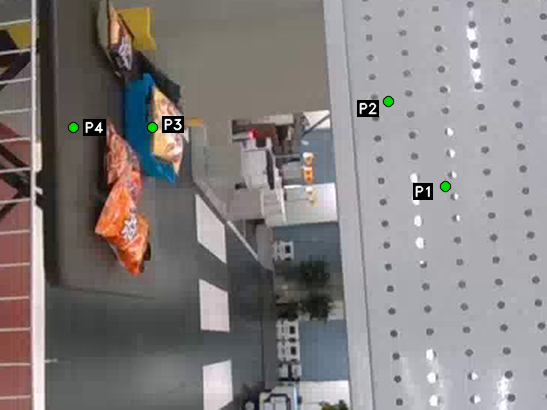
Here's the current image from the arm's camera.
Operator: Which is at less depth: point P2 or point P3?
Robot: point P2
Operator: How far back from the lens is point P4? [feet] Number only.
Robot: 4.2
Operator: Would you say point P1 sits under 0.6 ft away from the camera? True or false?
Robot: false
